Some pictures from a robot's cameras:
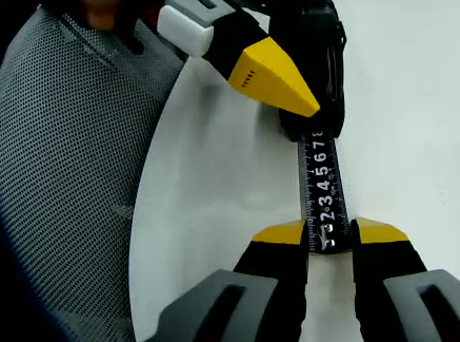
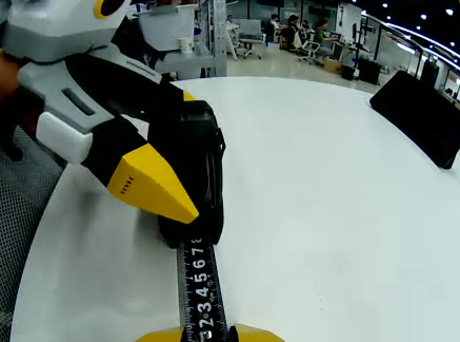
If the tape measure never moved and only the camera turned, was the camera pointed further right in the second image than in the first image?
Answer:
yes
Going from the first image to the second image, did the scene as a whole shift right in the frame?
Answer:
no
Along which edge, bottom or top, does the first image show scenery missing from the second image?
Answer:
bottom
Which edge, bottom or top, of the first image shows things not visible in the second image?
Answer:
bottom
